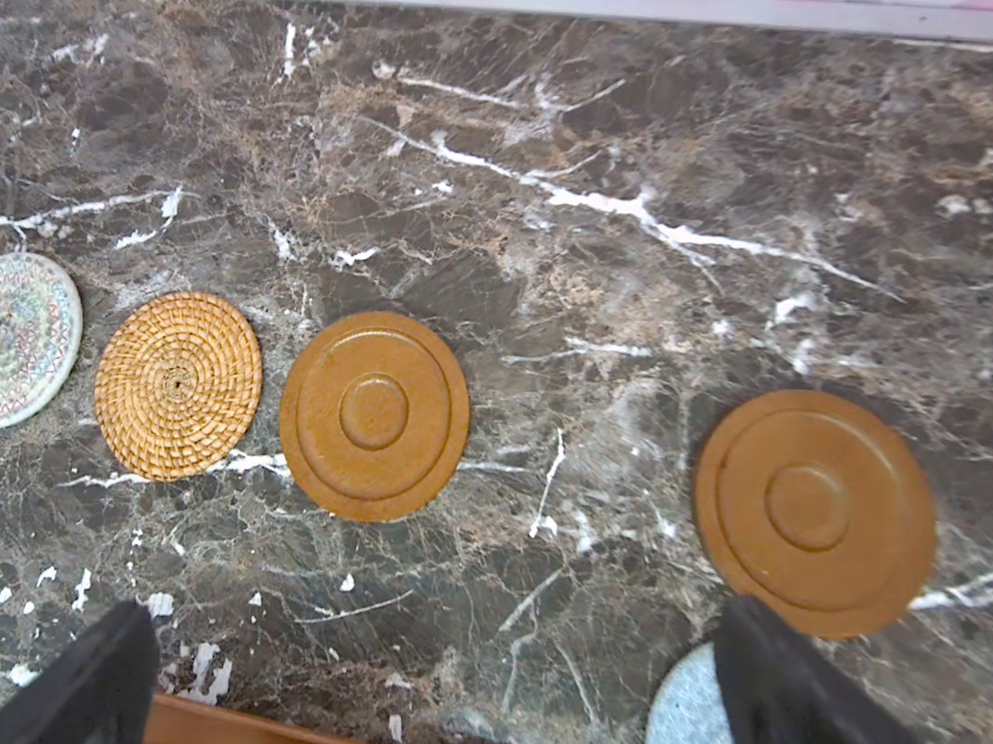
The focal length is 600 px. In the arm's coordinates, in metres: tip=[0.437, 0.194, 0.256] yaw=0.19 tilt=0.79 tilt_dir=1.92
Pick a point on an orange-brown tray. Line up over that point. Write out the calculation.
Orange-brown tray: at (225, 740)
Going straight down, the gripper lands at: (495, 537)
Offset right in the image ≈ -0.142 m
Offset up in the image ≈ -0.093 m
Image right, in the arm's axes = (cos(yaw), sin(yaw)) = (cos(0.19), sin(0.19)) = (0.982, 0.189)
Image up, in the arm's axes = (-sin(yaw), cos(yaw)) = (-0.189, 0.982)
Move = offset right · image right + offset up · image up = -0.142 · (0.982, 0.189) + (-0.093) · (-0.189, 0.982) = (-0.122, -0.118) m
New position = tip + move = (0.437, 0.194) + (-0.122, -0.118) = (0.315, 0.076) m
Length of the move = √((-0.122)² + (-0.118)²) = 0.170 m
Lined up already (within 0.02 m)? 0.170 ≥ 0.02, so no
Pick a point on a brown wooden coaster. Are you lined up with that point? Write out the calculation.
Brown wooden coaster: at (814, 510)
Going straight down, the gripper lands at: (495, 537)
Offset right in the image ≈ 0.159 m
Offset up in the image ≈ 0.013 m
Image right, in the arm's axes = (cos(yaw), sin(yaw)) = (cos(0.19), sin(0.19)) = (0.982, 0.189)
Image up, in the arm's axes = (-sin(yaw), cos(yaw)) = (-0.189, 0.982)
Move = offset right · image right + offset up · image up = 0.159 · (0.982, 0.189) + 0.013 · (-0.189, 0.982) = (0.154, 0.043) m
New position = tip + move = (0.437, 0.194) + (0.154, 0.043) = (0.591, 0.237) m
Length of the move = √(0.154² + 0.043²) = 0.160 m
Lined up (within 0.02 m)? 0.160 ≥ 0.02, so no
